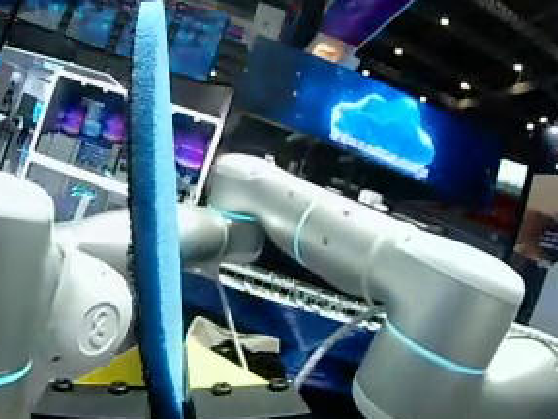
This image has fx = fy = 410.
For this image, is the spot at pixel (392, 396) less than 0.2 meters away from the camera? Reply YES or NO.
NO

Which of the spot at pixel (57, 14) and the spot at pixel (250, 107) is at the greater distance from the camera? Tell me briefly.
The spot at pixel (57, 14) is the farther one.

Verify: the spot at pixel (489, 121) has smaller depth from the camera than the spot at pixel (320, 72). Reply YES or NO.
NO

